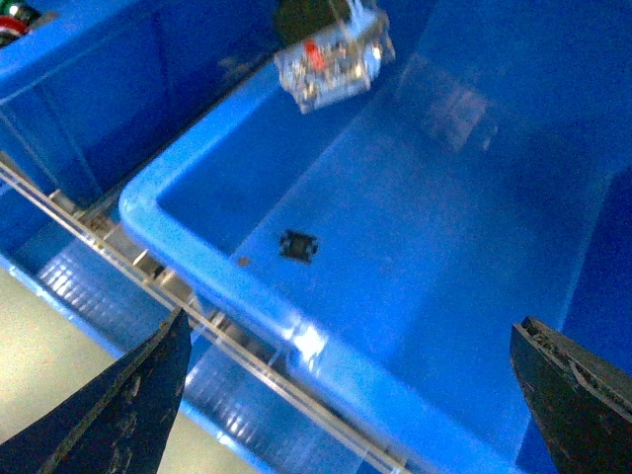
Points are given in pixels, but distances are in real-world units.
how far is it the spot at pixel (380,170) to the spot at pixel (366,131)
5.3 centimetres
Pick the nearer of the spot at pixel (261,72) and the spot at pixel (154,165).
the spot at pixel (154,165)
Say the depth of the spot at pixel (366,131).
46.0 centimetres
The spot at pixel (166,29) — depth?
30.0 centimetres
